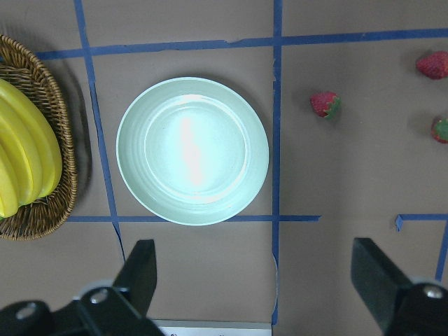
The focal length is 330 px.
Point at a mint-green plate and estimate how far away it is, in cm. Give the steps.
Location: (193, 150)
Edges: (117, 151), (268, 151)
Span in the image = 268 - 117 = 151 px
Real span ≈ 19.5 cm
Distance = focal length * real span / span in the image = 330 * 19.5 / 151 = 42.6 cm
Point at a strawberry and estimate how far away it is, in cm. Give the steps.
Location: (432, 66)
Edges: (431, 54), (431, 78)
Span in the image = 78 - 54 = 24 px
Real span ≈ 2.6 cm
Distance = focal length * real span / span in the image = 330 * 2.6 / 24 = 35.8 cm
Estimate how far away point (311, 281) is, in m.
0.497
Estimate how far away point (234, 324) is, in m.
0.533
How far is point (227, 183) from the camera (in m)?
0.443
